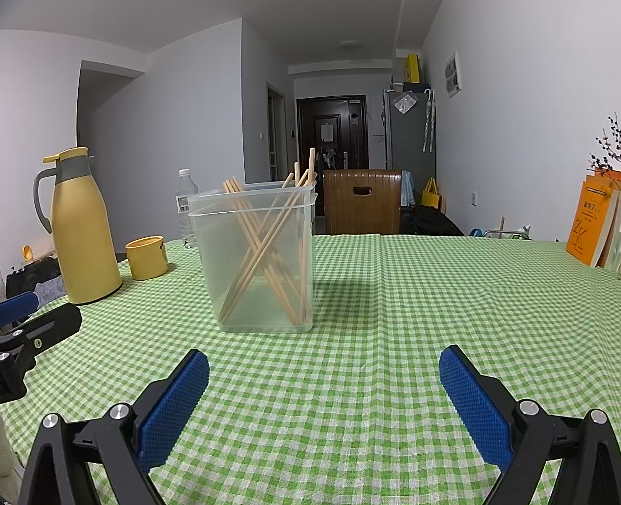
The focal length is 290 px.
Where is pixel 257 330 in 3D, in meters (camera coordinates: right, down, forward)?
(-0.068, 0.099, 0.355)

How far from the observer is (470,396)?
0.078 m

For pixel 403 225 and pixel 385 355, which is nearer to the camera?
pixel 385 355

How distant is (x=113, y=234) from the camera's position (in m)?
3.410

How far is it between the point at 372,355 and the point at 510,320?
209 mm

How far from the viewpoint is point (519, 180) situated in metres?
1.103

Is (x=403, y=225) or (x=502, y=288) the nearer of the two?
(x=502, y=288)

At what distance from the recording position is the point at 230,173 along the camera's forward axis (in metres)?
2.855

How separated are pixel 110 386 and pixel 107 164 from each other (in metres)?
4.074

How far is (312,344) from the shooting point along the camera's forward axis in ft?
1.063

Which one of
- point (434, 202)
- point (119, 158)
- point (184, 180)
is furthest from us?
point (119, 158)

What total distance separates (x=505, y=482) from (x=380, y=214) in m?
1.392

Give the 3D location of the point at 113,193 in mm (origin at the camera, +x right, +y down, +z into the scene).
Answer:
(-2708, -841, 3196)

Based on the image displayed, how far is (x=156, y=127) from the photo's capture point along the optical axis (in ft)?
9.249

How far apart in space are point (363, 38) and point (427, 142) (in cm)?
176.4

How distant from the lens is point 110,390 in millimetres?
236

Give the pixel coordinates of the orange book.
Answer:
(593,224)

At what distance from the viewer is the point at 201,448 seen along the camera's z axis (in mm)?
182
